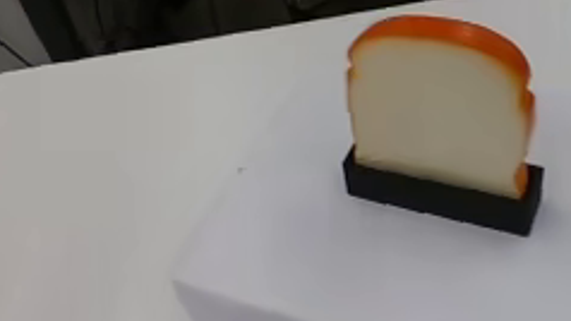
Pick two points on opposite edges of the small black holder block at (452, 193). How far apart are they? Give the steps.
Physical size: about 11.6 cm
Edge pixels: (346, 182), (537, 202)
Size in pixels = sqrt((537 - 346)^2 + (202 - 182)^2) = 192 px
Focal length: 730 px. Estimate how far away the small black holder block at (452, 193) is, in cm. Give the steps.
Depth = focal length * physical size / size in pixels = 730 * 11.6 / 192 = 44.1 cm
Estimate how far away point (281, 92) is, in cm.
70.1
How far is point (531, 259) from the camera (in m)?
0.414
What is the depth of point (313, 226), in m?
0.455
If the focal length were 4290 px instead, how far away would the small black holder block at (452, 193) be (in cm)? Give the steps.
Depth = focal length * physical size / size in pixels = 4290 * 11.6 / 192 = 259.2 cm
